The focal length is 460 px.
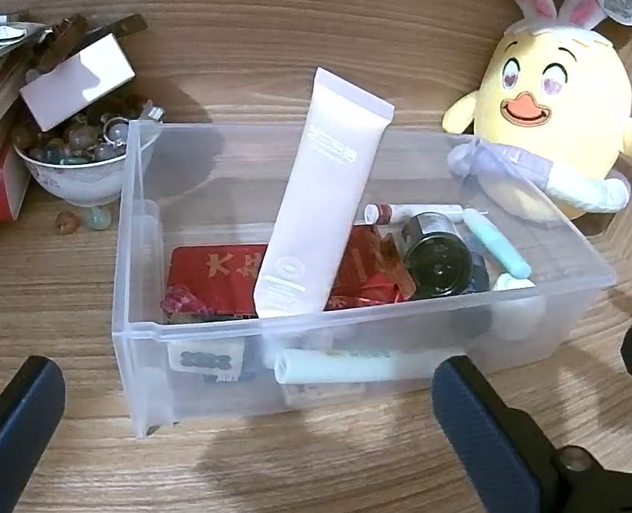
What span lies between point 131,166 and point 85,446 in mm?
139

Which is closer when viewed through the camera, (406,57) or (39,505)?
(39,505)

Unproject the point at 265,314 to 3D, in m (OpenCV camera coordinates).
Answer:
(-0.023, 0.027, 0.216)

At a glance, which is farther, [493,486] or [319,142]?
[319,142]

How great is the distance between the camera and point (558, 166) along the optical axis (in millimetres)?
315

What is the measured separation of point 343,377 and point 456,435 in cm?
10.8

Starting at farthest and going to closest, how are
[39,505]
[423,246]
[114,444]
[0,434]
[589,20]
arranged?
[589,20], [423,246], [114,444], [39,505], [0,434]

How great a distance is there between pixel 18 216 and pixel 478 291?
1.043ft

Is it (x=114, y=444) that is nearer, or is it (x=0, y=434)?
(x=0, y=434)

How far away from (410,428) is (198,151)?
0.203m

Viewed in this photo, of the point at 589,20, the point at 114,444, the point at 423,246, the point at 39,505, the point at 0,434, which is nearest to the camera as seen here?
the point at 0,434

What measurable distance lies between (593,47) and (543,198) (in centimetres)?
16.0

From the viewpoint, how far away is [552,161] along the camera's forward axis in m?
0.317

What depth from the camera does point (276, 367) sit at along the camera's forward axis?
0.183 m

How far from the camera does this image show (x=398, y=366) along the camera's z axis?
0.699ft

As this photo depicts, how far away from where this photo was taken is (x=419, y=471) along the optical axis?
0.673 ft

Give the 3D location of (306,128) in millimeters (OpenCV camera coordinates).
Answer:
(-3, -47, 165)

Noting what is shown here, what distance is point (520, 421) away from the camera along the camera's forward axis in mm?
86

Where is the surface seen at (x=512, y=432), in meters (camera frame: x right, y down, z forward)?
(0.041, 0.035, 0.083)

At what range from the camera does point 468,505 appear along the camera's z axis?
19.3 cm

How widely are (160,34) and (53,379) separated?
1.009 feet

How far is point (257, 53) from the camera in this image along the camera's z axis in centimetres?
35.3

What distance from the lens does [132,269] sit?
6.61 inches
